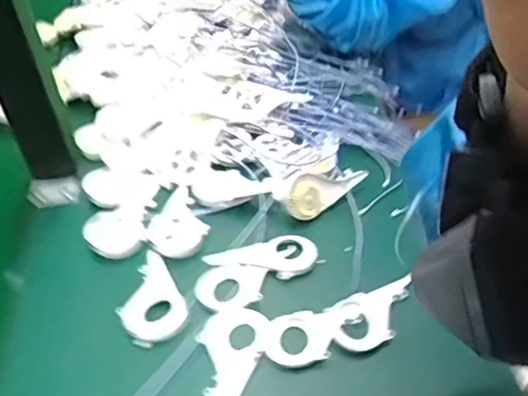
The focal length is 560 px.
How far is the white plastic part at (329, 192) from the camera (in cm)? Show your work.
Opposite edges: (296, 220), (362, 170)
True size: about 8.1 cm
Size in the image = sqrt((362 - 296)^2 + (220 - 170)^2) = 83 px
Distance = focal length * true size / size in the image = 560 * 8.1 / 83 = 54.7 cm
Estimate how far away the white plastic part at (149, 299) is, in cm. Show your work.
Opposite edges: (146, 253), (184, 324)
True size: about 6.7 cm
Size in the image = sqrt((184 - 146)^2 + (324 - 253)^2) = 81 px
Distance = focal length * true size / size in the image = 560 * 6.7 / 81 = 46.3 cm
